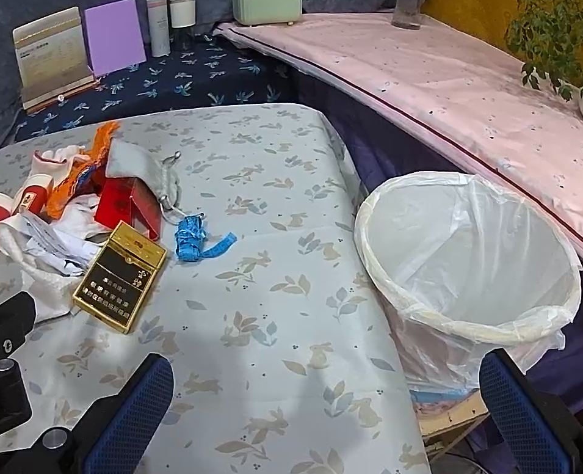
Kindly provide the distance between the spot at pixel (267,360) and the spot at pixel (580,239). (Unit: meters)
Approx. 0.369m.
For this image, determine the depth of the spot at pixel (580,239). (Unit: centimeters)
Approx. 34.3cm.
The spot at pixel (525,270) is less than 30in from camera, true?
Yes.
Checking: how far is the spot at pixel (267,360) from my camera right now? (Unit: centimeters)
Approx. 27.6cm.
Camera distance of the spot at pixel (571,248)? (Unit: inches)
Approx. 13.3in.
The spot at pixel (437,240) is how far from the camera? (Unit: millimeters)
Approx. 494mm.
